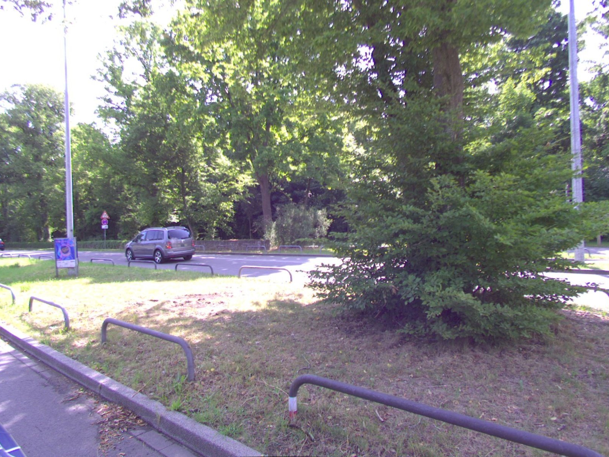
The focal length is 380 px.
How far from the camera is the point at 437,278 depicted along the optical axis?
12.8 ft

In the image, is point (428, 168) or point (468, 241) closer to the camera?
point (468, 241)

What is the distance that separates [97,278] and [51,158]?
4889 cm

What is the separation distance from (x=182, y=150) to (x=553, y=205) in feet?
91.3

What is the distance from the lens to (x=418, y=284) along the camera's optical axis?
4769 mm

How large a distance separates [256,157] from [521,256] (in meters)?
21.1

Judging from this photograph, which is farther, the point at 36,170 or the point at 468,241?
the point at 36,170

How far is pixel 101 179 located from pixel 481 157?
37.9 meters

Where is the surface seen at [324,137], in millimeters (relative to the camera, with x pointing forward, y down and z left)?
(5396, -1251, -282)

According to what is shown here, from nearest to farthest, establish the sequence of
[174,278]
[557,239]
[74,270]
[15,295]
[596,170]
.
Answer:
1. [557,239]
2. [596,170]
3. [15,295]
4. [174,278]
5. [74,270]

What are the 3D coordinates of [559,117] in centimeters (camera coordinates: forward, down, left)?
(436, -119, -281)

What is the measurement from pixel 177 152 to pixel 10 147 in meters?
41.5

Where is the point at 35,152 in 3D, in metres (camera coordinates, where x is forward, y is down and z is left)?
(46.43, -9.41, 34.26)

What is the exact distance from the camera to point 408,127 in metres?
4.92

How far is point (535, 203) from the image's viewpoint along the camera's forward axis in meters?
4.30

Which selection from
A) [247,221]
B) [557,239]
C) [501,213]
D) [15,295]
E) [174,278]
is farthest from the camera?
[247,221]

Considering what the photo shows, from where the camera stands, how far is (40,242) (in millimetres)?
54223

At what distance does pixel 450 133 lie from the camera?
4284 mm

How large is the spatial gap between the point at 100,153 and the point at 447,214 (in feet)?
112

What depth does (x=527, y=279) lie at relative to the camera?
13.3ft

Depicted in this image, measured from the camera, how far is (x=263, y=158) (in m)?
24.3

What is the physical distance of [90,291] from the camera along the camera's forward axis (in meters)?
8.53
